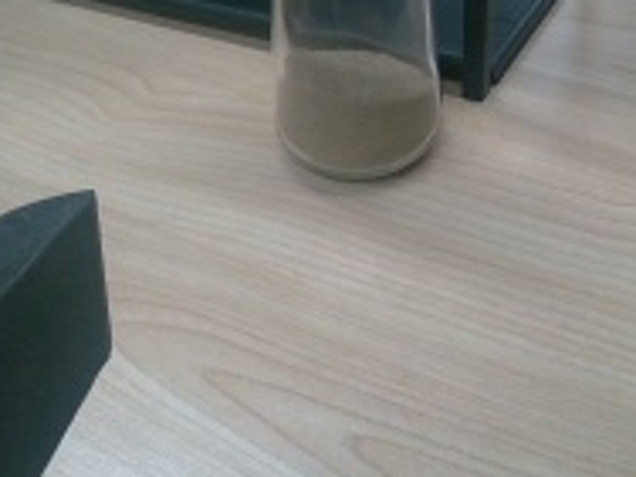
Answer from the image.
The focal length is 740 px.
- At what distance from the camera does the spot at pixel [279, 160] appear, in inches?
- around 12.2 inches
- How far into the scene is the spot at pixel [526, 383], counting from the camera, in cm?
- around 22.1 centimetres
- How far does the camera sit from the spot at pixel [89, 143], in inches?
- around 12.9 inches
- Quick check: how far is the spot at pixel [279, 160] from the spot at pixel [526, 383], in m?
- around 0.140 metres
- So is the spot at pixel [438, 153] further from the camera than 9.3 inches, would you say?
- yes
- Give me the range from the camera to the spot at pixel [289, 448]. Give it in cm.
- around 21.2 centimetres
